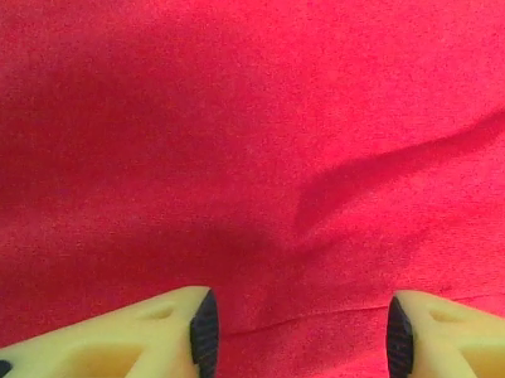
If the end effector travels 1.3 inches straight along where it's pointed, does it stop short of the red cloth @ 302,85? yes
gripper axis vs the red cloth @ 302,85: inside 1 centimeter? no
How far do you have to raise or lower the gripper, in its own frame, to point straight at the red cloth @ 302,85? up: 1.1 inches
